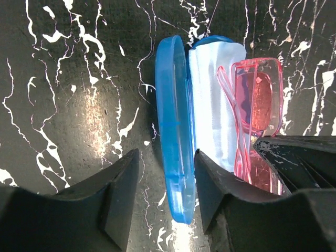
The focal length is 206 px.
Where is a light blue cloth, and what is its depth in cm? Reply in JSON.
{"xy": [215, 105], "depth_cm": 18.5}
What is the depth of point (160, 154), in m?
0.23
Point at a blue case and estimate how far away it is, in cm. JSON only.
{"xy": [175, 131], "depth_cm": 14.3}
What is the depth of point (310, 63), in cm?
21.6
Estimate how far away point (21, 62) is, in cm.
18.7
